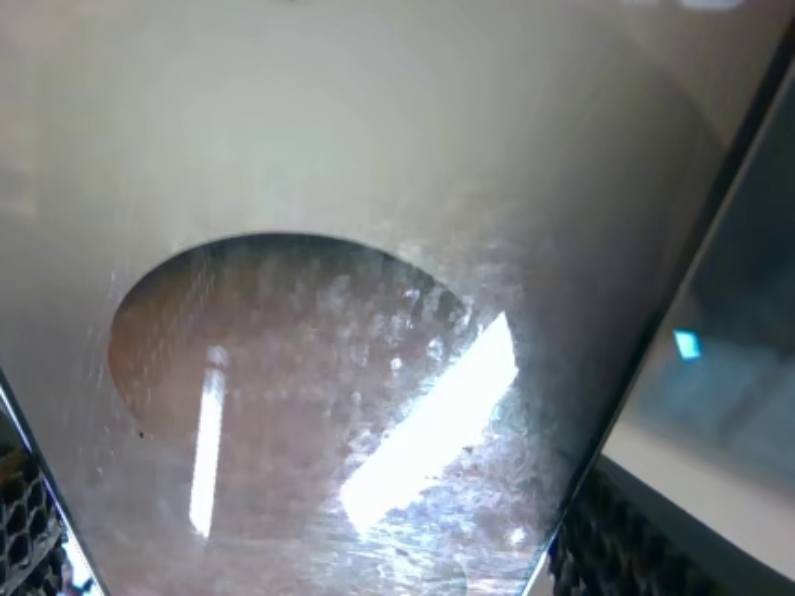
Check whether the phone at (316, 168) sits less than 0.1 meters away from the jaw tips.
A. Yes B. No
A. Yes

